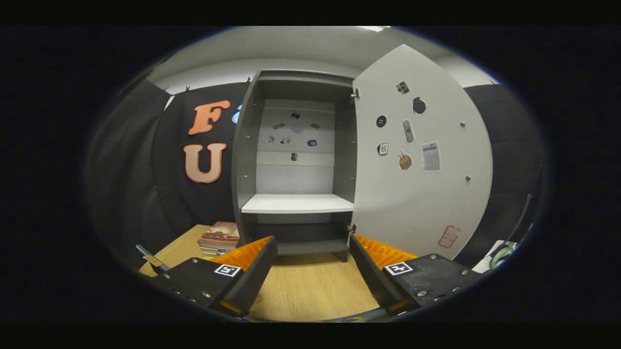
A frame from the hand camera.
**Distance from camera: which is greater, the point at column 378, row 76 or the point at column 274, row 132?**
point at column 274, row 132

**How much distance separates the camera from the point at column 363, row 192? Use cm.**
45.7

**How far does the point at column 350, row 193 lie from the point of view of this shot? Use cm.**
59.5

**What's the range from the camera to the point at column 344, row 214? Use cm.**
63.4

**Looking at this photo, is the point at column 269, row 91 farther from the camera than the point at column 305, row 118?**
No

